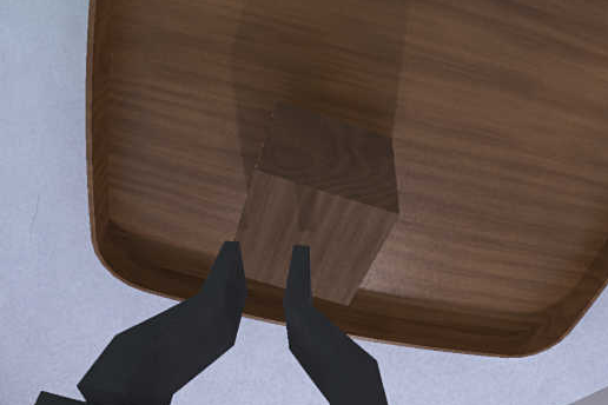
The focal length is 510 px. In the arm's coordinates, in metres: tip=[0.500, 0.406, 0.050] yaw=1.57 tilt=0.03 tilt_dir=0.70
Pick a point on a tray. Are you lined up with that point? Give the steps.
Tray: at (401, 51)
Spot straight below the gripper: (274, 244)
Error right in the picture: about 0.038 m
Error up in the picture: about 0.046 m
Picture right, in the arm's axes = (cos(yaw), sin(yaw)) = (cos(1.57), sin(1.57)) = (0.001, 1.000)
Picture up, in the arm's axes = (-sin(yaw), cos(yaw)) = (-1.000, 0.001)
Move = error right * picture right + error up * picture up = 0.038 * (0.001, 1.000) + 0.046 * (-1.000, 0.001) = (-0.046, 0.038) m
Goal = tip + move = (0.500, 0.406) + (-0.046, 0.038) = (0.454, 0.444) m
Length of the move = sqrt((-0.046)^2 + 0.038^2) = 0.060 m
Lined up (within 0.02 m)? 0.060 >= 0.02, so no
